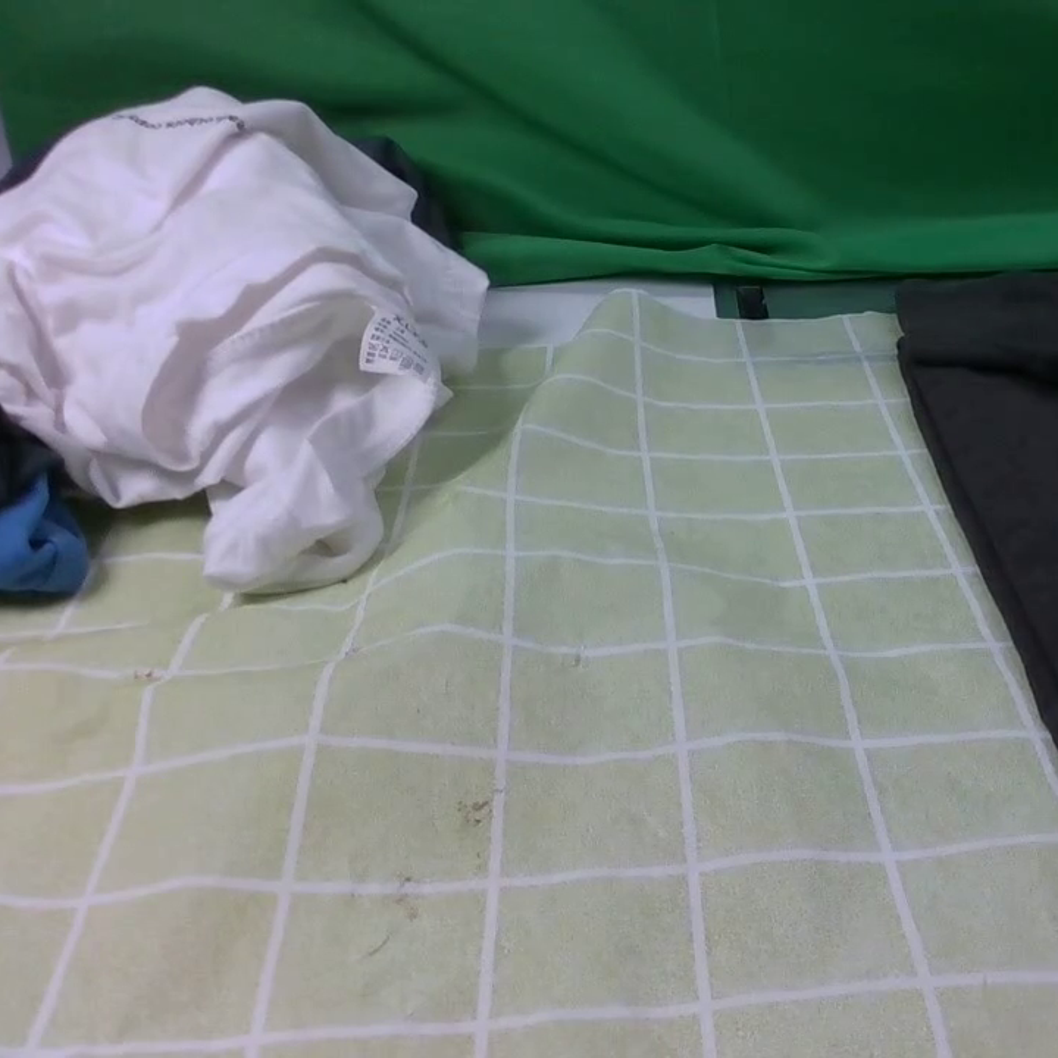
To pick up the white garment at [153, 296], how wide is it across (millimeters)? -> That'd be about 167 millimeters.
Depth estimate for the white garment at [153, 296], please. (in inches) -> 17.4 inches from the camera.
